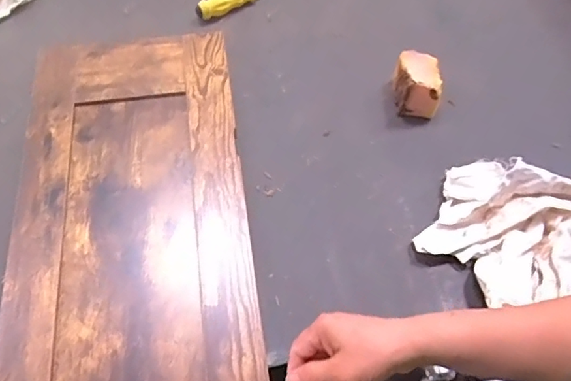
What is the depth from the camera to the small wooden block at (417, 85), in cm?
63.1
